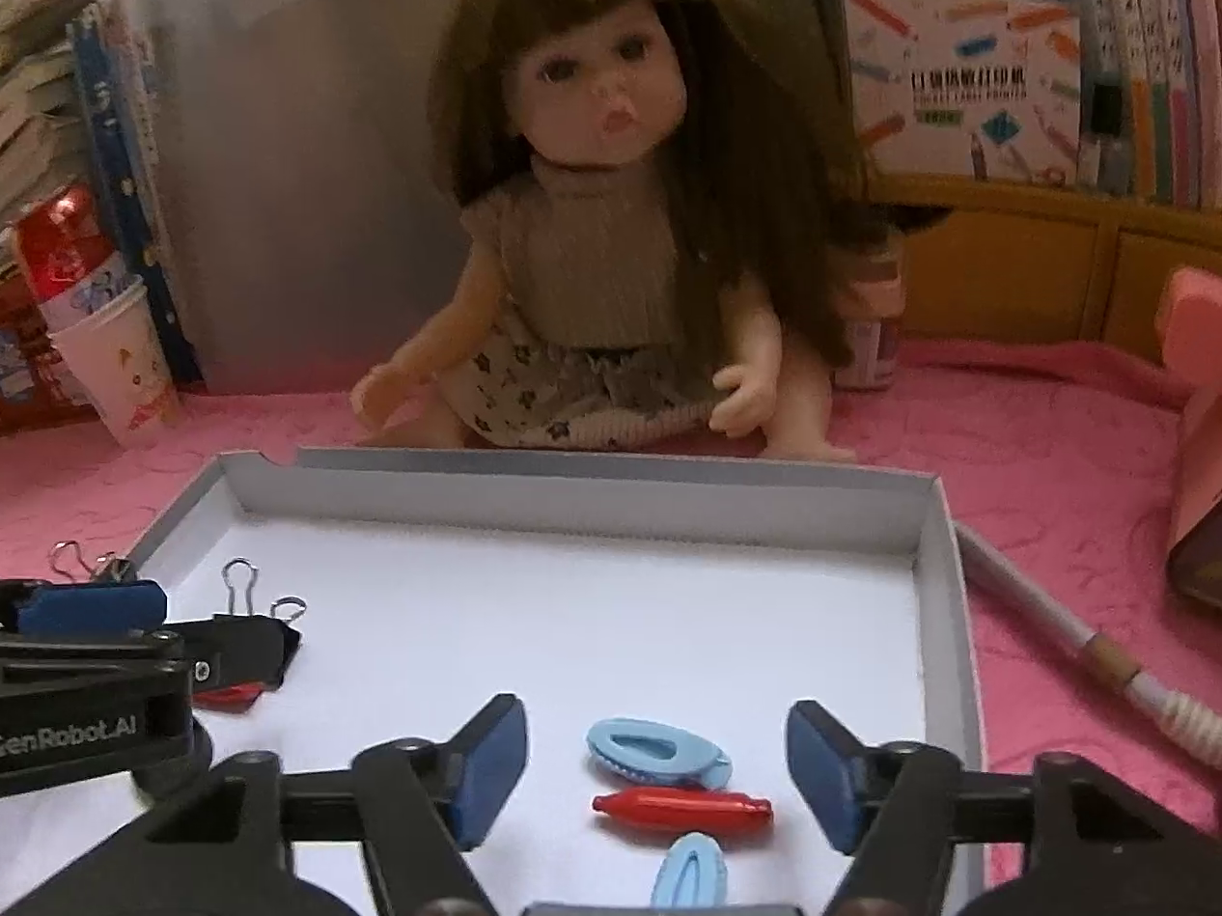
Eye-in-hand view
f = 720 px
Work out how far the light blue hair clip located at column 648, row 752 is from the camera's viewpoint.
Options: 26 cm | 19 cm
19 cm
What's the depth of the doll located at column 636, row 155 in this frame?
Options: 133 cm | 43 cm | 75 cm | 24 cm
24 cm
